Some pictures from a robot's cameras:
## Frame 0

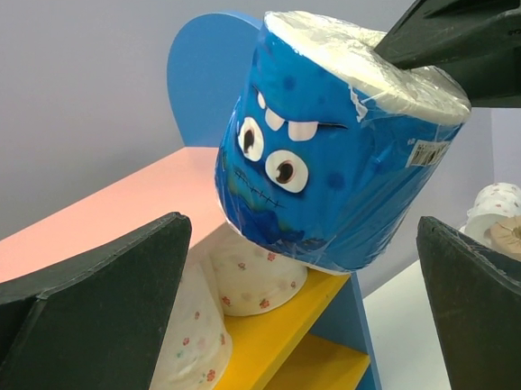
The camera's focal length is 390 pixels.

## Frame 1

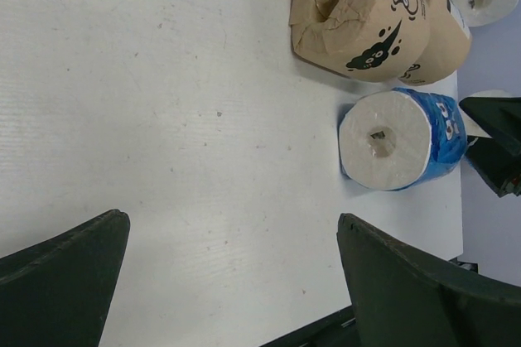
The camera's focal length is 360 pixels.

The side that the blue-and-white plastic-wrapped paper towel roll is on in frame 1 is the right.
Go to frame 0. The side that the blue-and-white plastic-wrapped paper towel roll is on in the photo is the right.
